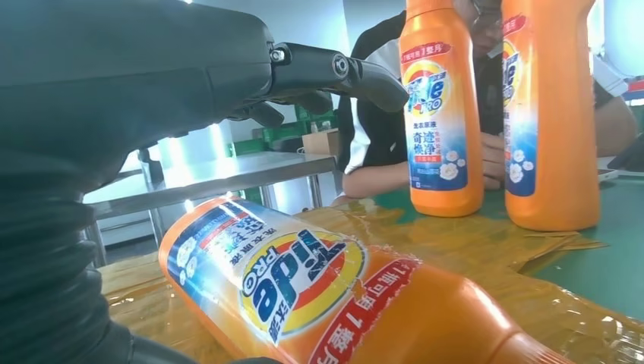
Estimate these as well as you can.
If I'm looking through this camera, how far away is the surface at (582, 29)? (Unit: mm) 272 mm
